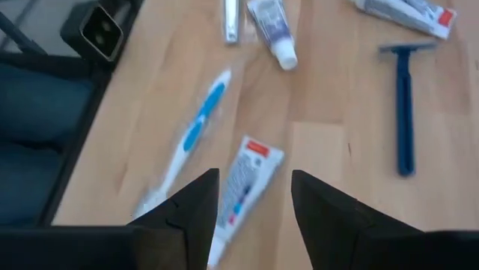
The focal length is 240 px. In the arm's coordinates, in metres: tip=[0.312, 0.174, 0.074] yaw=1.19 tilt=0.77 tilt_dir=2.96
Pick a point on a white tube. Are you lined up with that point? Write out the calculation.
White tube: at (243, 184)
Where the gripper would land if lowered straight down: (273, 203)
Gap right in the picture ≈ -0.022 m
Gap up in the picture ≈ 0.014 m
Picture right, in the arm's axes = (cos(yaw), sin(yaw)) = (cos(1.19), sin(1.19)) = (0.372, 0.928)
Picture up, in the arm's axes = (-sin(yaw), cos(yaw)) = (-0.928, 0.372)
Move = gap right × picture right + gap up × picture up = -0.022 × (0.372, 0.928) + 0.014 × (-0.928, 0.372) = (-0.021, -0.015) m
New position = tip + move = (0.312, 0.174) + (-0.021, -0.015) = (0.291, 0.159) m
Length of the move = √((-0.021)² + (-0.015)²) = 0.026 m
Lined up (within 0.02 m)? 0.026 ≥ 0.02, so no
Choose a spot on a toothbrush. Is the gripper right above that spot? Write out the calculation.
Toothbrush: at (191, 142)
Where the gripper would land if lowered straight down: (273, 203)
Gap right in the picture ≈ -0.067 m
Gap up in the picture ≈ 0.051 m
Picture right, in the arm's axes = (cos(yaw), sin(yaw)) = (cos(1.19), sin(1.19)) = (0.372, 0.928)
Picture up, in the arm's axes = (-sin(yaw), cos(yaw)) = (-0.928, 0.372)
Move = gap right × picture right + gap up × picture up = -0.067 × (0.372, 0.928) + 0.051 × (-0.928, 0.372) = (-0.072, -0.043) m
New position = tip + move = (0.312, 0.174) + (-0.072, -0.043) = (0.240, 0.131) m
Length of the move = √((-0.072)² + (-0.043)²) = 0.084 m
Lined up (within 0.02 m)? 0.084 ≥ 0.02, so no
